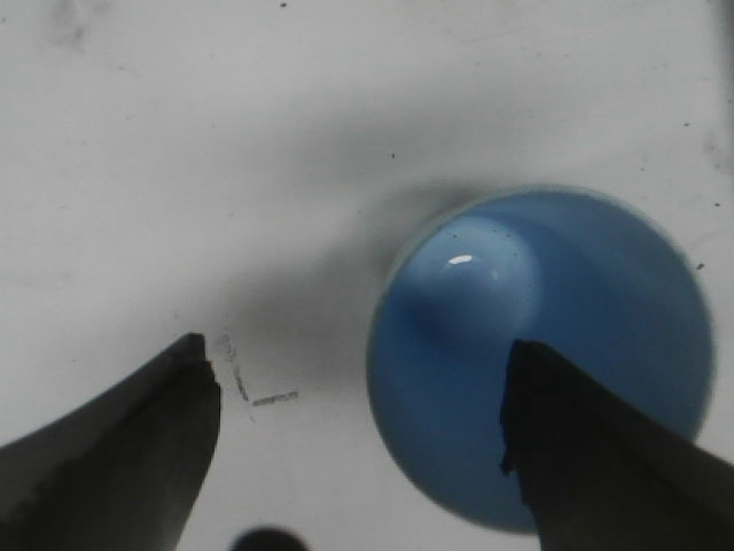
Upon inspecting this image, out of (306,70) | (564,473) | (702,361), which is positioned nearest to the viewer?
(564,473)

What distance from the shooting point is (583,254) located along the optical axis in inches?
7.10

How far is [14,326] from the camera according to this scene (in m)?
0.198

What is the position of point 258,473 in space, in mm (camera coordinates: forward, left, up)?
(206, 40, -81)

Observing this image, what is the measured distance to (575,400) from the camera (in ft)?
0.295

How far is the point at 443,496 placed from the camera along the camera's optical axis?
0.137m

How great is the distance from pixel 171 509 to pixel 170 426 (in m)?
0.015

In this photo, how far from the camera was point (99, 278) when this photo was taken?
0.198 m

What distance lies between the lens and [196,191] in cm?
19.6

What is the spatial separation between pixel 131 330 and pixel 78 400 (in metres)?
0.031

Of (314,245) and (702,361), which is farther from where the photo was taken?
(314,245)

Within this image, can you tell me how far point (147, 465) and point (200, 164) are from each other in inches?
5.06

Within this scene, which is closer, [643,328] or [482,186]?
[643,328]

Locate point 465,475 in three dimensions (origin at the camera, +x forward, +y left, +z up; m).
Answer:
(0.147, -0.025, -0.059)

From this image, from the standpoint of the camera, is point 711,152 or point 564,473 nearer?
point 564,473

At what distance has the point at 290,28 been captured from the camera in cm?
19.4

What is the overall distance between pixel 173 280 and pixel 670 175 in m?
0.180

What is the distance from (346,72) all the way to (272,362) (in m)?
0.105

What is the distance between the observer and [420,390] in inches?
7.23

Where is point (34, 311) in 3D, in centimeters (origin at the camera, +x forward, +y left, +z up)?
(19.8, 11.6, -2.2)

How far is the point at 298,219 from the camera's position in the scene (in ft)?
0.652

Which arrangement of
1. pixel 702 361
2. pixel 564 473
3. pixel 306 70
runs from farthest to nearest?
pixel 306 70
pixel 702 361
pixel 564 473

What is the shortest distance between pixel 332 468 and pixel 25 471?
0.152 metres
